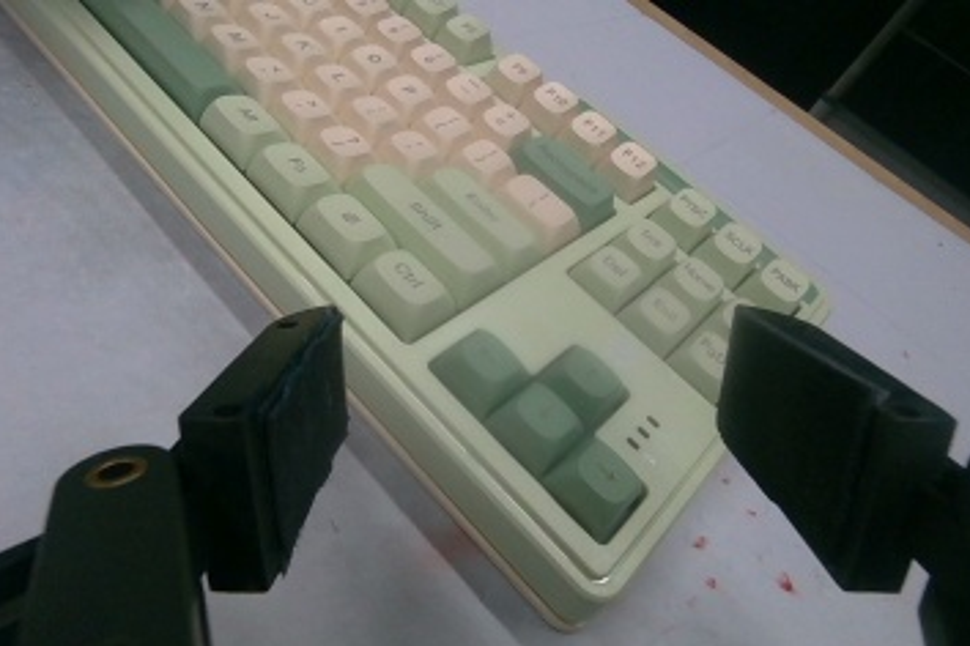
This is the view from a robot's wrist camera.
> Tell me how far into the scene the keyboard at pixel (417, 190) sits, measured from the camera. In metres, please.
0.172 metres
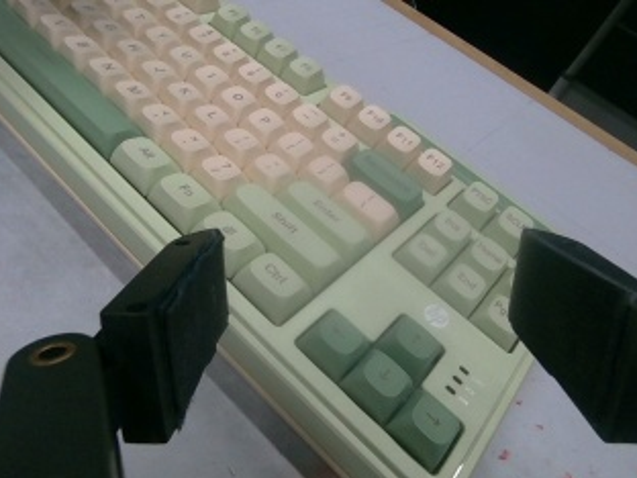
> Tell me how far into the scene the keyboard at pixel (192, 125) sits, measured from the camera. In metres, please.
0.191 metres
